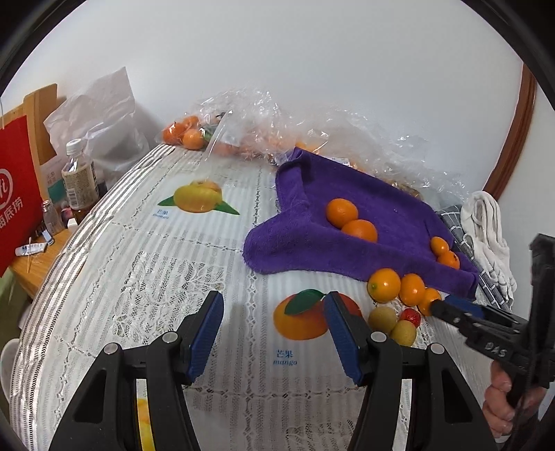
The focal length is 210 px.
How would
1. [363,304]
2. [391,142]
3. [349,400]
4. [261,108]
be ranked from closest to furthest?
[349,400] < [363,304] < [261,108] < [391,142]

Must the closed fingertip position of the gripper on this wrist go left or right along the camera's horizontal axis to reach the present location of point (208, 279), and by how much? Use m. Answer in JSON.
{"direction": "left", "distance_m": 0.051}

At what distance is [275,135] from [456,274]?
35.5 centimetres

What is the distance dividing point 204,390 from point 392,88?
1.892ft

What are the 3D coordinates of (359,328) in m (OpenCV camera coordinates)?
(0.036, 0.037, 0.080)

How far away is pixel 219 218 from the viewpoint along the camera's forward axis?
0.211 m

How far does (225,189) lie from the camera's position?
0.250m

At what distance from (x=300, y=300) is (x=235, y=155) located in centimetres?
24.3

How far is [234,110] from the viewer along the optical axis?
293mm

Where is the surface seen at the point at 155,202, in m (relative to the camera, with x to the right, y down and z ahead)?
(-0.127, -0.041, 0.200)

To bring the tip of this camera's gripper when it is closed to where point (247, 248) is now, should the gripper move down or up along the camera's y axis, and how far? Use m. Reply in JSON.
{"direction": "up", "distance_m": 0.029}

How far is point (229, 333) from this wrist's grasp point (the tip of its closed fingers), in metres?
0.041

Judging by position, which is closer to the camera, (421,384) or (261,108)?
(421,384)

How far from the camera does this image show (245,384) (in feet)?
0.360

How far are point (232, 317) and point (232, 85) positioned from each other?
1.424 feet

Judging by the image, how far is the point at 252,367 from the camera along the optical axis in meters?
0.119

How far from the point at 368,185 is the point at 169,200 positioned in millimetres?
329

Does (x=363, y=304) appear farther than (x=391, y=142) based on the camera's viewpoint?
No

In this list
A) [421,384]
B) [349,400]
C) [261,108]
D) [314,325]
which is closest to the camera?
[421,384]

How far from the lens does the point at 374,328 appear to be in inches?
6.19

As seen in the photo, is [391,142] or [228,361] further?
[391,142]

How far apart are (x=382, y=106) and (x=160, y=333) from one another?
1.781 feet

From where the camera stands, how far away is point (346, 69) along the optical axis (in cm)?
31.8

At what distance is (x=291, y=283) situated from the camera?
17.8 centimetres

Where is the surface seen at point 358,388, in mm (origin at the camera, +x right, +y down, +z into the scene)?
(62, 109, 122)

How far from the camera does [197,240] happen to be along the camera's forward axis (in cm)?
18.2

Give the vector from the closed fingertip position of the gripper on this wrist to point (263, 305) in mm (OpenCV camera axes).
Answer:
(-8, 14, 26)
